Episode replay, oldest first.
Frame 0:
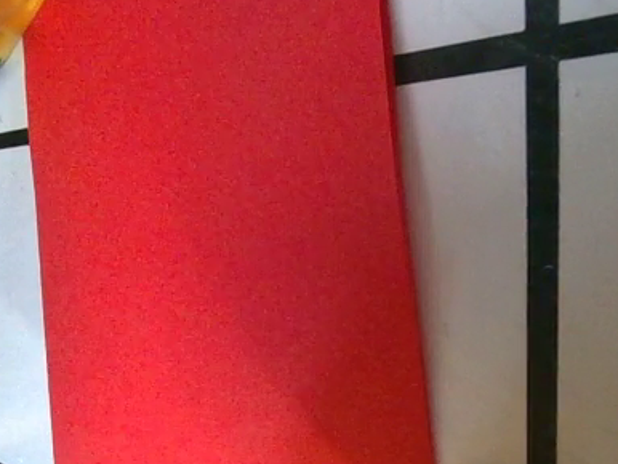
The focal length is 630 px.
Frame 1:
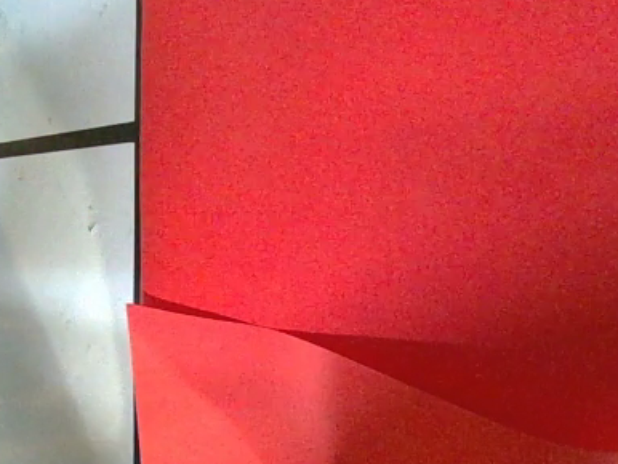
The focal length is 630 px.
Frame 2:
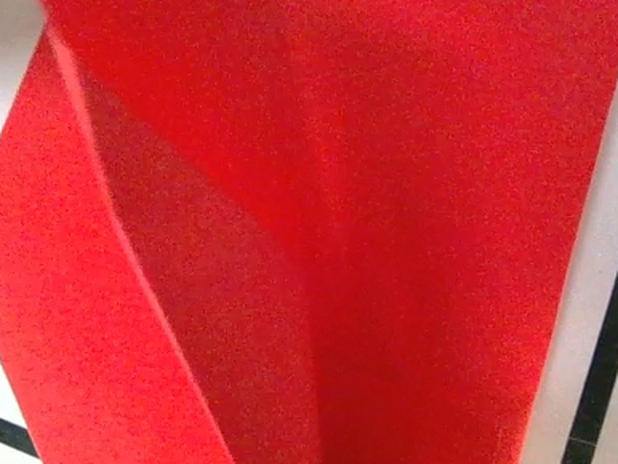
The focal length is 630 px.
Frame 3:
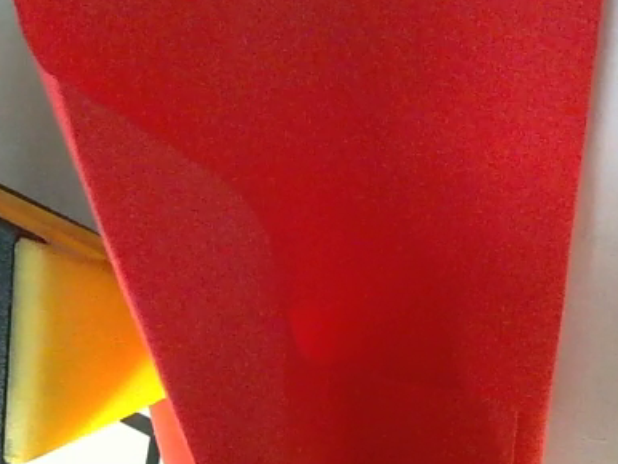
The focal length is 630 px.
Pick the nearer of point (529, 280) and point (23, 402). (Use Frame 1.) Point (529, 280) sits closer.
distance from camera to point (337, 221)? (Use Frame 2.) 0.098 meters, roughly.
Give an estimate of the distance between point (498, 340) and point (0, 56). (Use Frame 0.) Looks like 0.128 meters.
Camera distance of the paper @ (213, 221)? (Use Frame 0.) 0.114 meters from the camera.
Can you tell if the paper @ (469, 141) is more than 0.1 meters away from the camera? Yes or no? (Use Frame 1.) no
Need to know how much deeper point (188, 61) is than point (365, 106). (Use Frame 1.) By about 0.026 meters.
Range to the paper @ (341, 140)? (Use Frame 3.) It's roughly 0.100 meters from the lens.
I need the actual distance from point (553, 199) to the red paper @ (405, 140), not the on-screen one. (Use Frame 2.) Approximately 0.024 meters.
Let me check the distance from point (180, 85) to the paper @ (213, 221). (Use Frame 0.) 0.025 meters
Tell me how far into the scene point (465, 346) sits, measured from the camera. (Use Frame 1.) Close to 0.079 meters.
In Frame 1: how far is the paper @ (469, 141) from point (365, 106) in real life It's about 0.017 meters.
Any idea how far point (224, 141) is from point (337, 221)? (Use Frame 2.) ~0.024 meters
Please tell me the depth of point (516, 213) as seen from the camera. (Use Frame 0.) It's 0.078 meters away.
